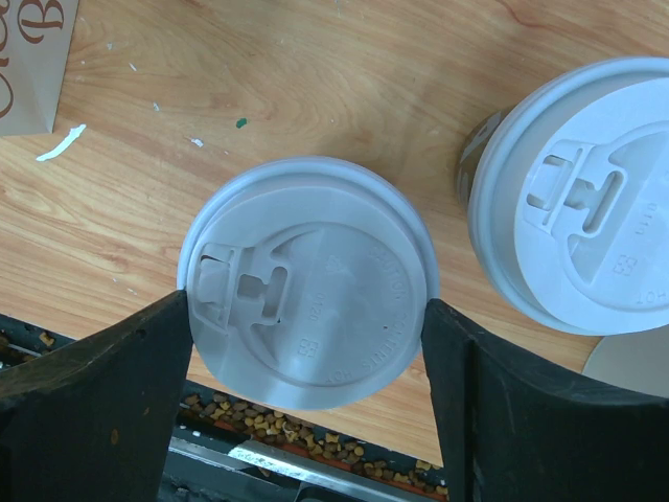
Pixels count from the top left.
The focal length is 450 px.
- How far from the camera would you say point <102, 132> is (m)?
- 0.227 metres
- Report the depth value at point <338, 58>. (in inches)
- 8.5 inches
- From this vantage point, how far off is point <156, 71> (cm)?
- 21.8 centimetres
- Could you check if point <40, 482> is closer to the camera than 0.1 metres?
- yes
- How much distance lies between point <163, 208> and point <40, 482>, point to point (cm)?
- 18.6 centimetres
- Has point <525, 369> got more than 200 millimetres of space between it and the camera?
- no
